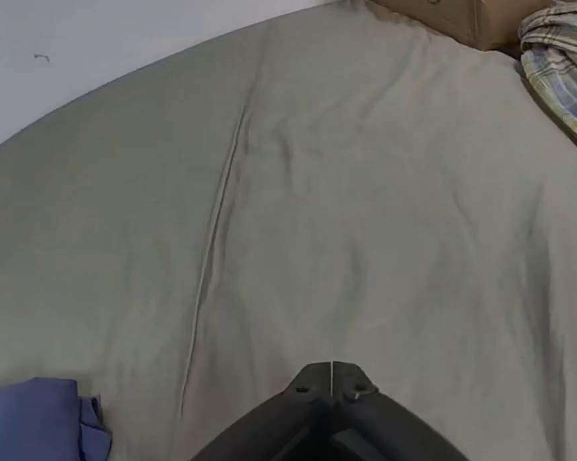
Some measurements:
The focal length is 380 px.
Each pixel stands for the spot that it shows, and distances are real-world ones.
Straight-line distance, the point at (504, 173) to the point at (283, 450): 31.6 cm.
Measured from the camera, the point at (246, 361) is 25.0 cm away.
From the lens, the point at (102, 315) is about 31.8 cm away.
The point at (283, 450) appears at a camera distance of 7.2 cm.
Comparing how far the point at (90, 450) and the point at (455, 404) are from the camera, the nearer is the point at (455, 404).
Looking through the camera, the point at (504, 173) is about 30.0 cm away.
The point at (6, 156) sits 81.7 cm from the camera.
